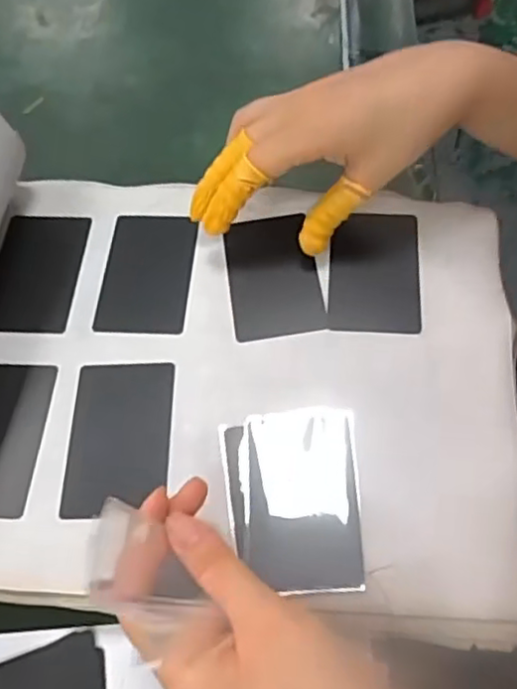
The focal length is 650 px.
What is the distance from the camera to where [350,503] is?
0.329 m

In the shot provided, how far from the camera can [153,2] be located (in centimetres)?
56.2

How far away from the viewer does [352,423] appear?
34.4 cm

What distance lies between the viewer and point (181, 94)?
0.528m

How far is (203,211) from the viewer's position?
0.376 m

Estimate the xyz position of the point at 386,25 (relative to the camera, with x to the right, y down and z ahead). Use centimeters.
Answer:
(11.4, -28.4, 55.9)

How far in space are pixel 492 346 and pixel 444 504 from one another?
0.092 meters

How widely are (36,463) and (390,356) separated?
20.0 centimetres

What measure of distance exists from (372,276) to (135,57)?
309 millimetres

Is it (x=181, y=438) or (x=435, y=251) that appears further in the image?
(x=435, y=251)

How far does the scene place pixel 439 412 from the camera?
345 millimetres

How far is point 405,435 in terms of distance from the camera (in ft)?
1.122

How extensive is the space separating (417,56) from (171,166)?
23.4 centimetres

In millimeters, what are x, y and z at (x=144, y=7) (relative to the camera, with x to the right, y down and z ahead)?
(-100, -297, 562)

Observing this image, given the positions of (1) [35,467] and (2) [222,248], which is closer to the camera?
(1) [35,467]

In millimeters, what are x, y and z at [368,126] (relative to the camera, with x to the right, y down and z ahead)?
(58, -114, 332)

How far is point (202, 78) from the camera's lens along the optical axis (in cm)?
53.1

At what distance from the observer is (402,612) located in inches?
12.05

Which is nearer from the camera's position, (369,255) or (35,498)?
(35,498)

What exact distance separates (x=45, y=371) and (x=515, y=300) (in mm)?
1148

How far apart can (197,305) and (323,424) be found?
10.3 cm
